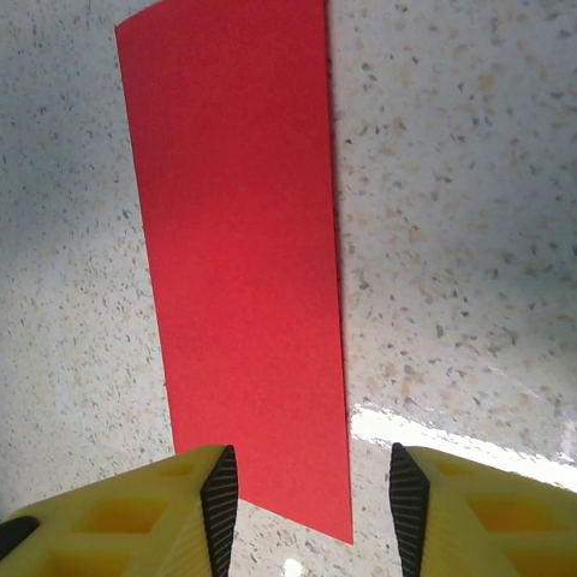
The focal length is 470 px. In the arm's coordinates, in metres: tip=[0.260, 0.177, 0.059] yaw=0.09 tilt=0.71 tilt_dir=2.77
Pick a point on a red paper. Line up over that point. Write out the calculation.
Red paper: pixel (226, 84)
Where the gripper would land: (428, 388)
Gap right in the image ≈ -0.077 m
Gap up in the image ≈ 0.095 m
Image right, in the arm's axes = (cos(yaw), sin(yaw)) = (cos(0.09), sin(0.09)) = (0.996, 0.090)
Image up, in the arm's axes = (-sin(yaw), cos(yaw)) = (-0.090, 0.996)
Move = gap right × image right + gap up × image up = -0.077 × (0.996, 0.090) + 0.095 × (-0.090, 0.996) = (-0.085, 0.088) m
Goal = tip + move = (0.260, 0.177) + (-0.085, 0.088) = (0.175, 0.265) m
Distance to move = √((-0.085)² + 0.088²) = 0.122 m
Lined up already (within 0.02 m)? 0.122 ≥ 0.02, so no
